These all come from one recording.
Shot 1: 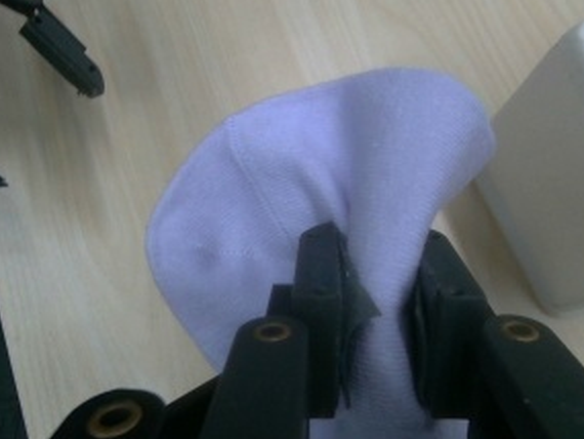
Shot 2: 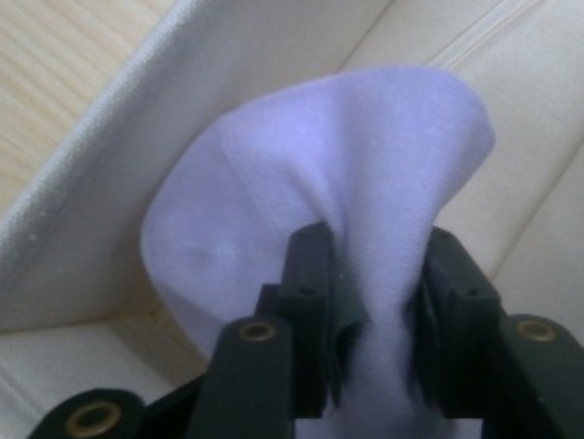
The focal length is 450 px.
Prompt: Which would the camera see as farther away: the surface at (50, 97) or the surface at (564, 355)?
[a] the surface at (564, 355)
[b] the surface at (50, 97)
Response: [b] the surface at (50, 97)

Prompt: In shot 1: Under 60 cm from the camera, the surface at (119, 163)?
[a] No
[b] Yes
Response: [b] Yes

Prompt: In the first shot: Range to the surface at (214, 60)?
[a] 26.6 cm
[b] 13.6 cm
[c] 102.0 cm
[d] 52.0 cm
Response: [a] 26.6 cm

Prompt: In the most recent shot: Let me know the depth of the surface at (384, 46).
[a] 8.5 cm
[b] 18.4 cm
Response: [b] 18.4 cm

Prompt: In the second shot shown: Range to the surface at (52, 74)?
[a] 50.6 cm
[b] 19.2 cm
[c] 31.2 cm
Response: [b] 19.2 cm

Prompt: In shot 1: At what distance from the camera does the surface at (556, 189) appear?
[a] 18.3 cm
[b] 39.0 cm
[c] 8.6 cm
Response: [a] 18.3 cm

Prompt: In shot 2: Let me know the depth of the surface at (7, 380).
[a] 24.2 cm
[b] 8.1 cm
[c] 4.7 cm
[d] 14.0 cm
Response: [b] 8.1 cm

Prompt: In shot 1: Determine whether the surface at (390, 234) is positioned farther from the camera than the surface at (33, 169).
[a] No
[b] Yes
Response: [a] No

